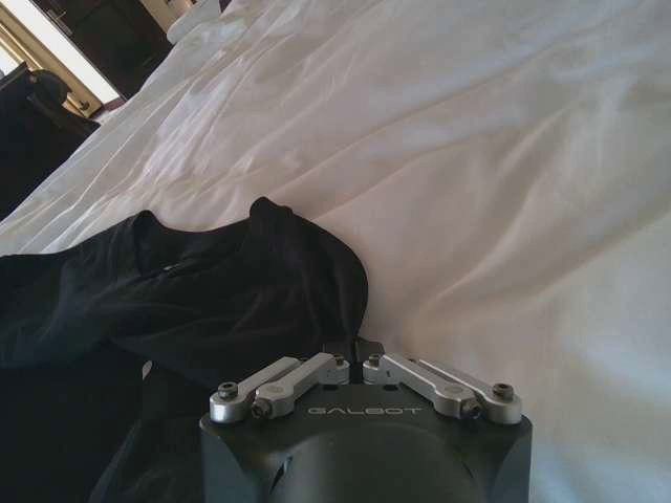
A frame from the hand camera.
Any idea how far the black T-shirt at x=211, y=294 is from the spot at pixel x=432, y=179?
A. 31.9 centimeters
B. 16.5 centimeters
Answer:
B.
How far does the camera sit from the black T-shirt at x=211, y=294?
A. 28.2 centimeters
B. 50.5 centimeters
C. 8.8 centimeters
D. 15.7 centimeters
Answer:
A.
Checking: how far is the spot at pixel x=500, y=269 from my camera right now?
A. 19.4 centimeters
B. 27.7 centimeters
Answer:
A.
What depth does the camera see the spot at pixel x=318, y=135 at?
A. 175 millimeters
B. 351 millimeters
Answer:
B.
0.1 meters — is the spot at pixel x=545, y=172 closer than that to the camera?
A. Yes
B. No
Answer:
B.
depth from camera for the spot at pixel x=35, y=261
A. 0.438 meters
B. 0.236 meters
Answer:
A.
